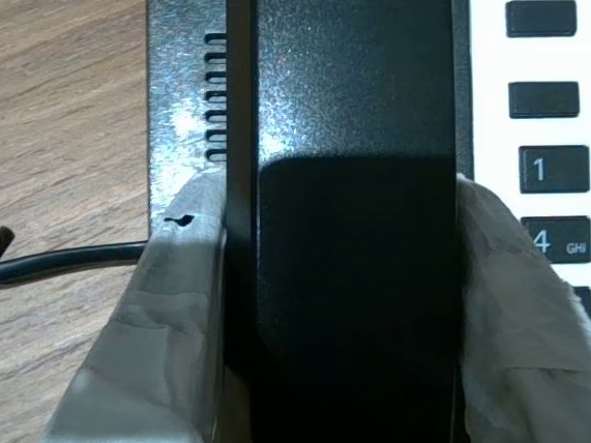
Pixel (31, 138) and pixel (218, 290): which is further from the camera?
pixel (31, 138)

Give the depth of pixel (383, 340) relative to the camera. [metres] Just the number.
0.093

distance from camera to pixel (239, 120)? [metres] Just the number.
0.097

Compute the depth of pixel (203, 63) in camera coordinates. [metres] Just the number.
0.132

